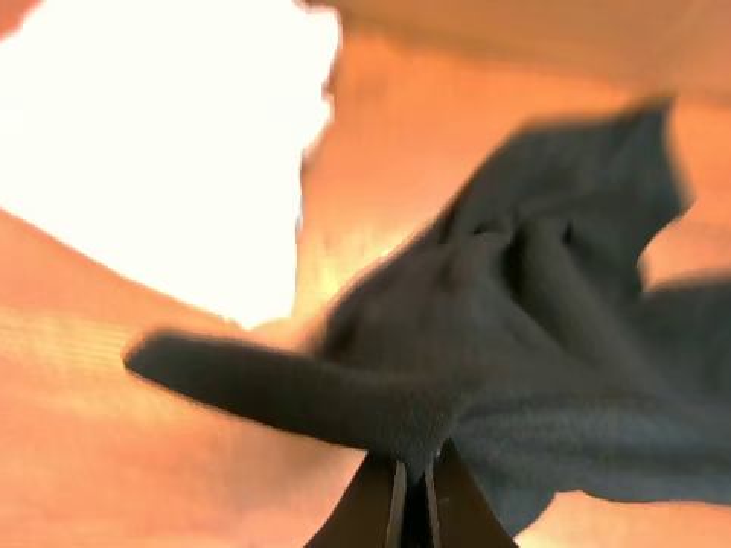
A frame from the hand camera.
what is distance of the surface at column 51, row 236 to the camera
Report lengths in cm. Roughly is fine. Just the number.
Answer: 51
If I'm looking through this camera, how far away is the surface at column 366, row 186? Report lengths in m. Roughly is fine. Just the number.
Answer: 0.53
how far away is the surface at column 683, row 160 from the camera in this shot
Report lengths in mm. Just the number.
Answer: 540
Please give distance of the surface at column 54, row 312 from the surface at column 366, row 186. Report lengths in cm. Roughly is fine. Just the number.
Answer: 32
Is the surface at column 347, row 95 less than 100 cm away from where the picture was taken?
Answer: Yes.
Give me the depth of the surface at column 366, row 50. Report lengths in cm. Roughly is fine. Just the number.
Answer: 57
